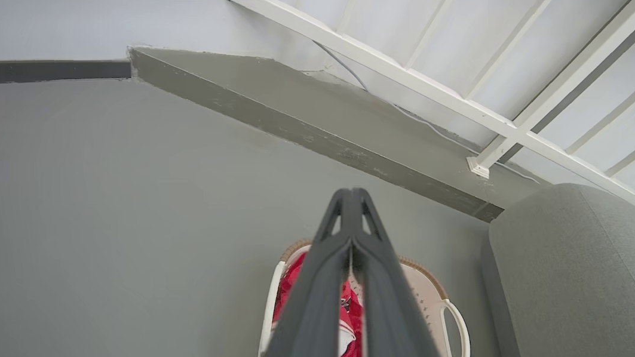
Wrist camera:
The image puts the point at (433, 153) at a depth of 89.8 cm.
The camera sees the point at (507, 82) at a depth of 90.3 cm.
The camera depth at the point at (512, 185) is 96.4 cm.
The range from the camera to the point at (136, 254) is 48.9 cm.
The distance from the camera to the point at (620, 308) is 36.9 cm.
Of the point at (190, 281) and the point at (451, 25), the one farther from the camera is the point at (451, 25).
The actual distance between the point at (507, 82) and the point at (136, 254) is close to 109.3 cm.
